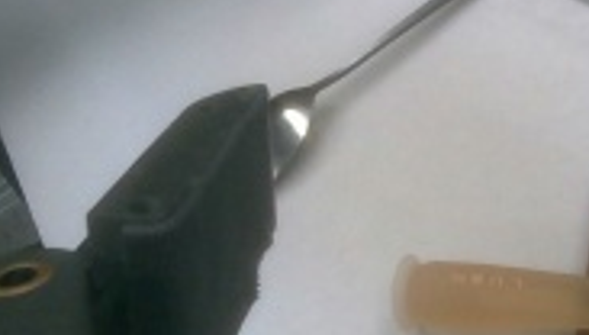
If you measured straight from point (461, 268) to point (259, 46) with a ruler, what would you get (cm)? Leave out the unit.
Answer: 17
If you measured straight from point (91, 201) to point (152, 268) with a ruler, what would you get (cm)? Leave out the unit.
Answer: 23
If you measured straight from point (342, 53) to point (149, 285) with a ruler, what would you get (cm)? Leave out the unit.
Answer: 24
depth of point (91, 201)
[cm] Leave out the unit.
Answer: 29
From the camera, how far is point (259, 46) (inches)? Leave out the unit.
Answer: 13
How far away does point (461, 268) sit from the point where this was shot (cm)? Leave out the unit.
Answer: 19
